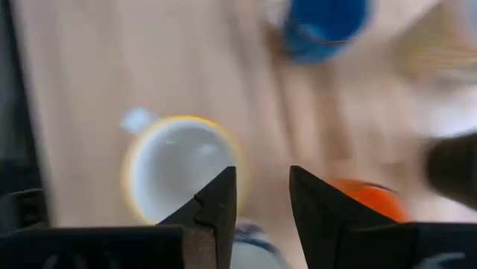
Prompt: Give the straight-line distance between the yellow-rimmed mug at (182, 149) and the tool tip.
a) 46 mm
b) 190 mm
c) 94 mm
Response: b

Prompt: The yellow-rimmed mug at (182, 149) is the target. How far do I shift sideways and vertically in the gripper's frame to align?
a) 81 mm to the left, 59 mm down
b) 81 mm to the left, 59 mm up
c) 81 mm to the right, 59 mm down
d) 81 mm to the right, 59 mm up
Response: a

